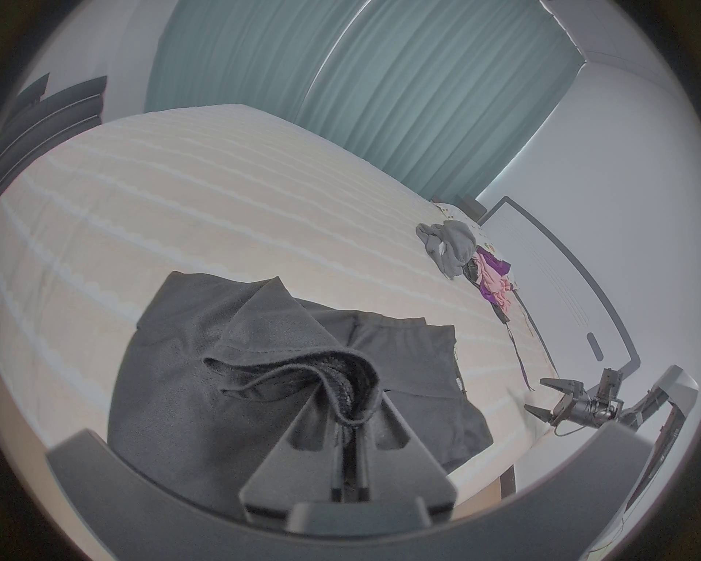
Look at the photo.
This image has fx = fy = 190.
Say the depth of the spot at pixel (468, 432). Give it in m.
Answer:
about 0.180 m
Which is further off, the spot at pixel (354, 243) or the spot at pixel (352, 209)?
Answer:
the spot at pixel (352, 209)
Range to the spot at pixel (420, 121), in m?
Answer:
about 1.127 m
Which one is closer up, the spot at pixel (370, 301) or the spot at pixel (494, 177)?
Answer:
the spot at pixel (370, 301)
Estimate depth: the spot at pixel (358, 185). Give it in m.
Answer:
about 0.609 m
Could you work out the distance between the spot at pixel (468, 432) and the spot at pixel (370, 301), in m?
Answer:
about 0.229 m
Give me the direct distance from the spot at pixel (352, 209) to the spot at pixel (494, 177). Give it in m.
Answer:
about 1.847 m
